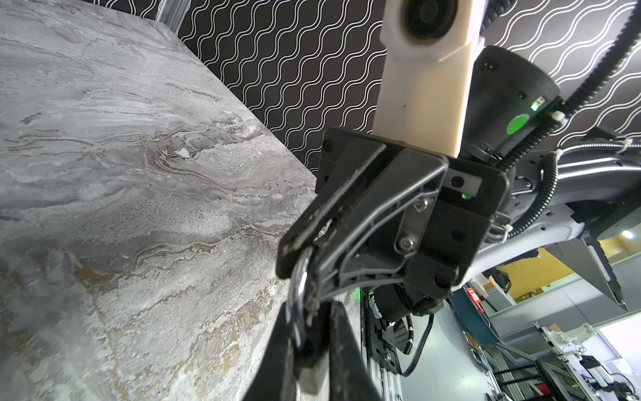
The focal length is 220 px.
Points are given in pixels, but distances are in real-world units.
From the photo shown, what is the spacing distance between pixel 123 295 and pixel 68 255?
5.3 cm

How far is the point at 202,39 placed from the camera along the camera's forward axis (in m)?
0.612

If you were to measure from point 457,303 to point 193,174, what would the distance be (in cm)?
87.2

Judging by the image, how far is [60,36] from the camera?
1.024ft

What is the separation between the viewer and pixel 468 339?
2.263 feet

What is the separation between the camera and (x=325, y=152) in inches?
5.61

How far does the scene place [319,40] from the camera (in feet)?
1.814

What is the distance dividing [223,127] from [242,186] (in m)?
0.146

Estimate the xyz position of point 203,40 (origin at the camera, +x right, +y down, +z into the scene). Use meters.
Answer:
(-0.305, -0.374, 0.613)

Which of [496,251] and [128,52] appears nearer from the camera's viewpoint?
[496,251]

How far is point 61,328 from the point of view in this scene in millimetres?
161

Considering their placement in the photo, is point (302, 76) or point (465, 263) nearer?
point (465, 263)

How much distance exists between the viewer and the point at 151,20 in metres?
0.518

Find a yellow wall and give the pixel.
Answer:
(541, 271)

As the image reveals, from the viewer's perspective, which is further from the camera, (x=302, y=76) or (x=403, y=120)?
(x=302, y=76)

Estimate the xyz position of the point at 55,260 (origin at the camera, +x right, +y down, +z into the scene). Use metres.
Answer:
(-0.208, 0.055, 0.180)

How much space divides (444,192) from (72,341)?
267 mm

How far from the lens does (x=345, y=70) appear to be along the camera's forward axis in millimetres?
565
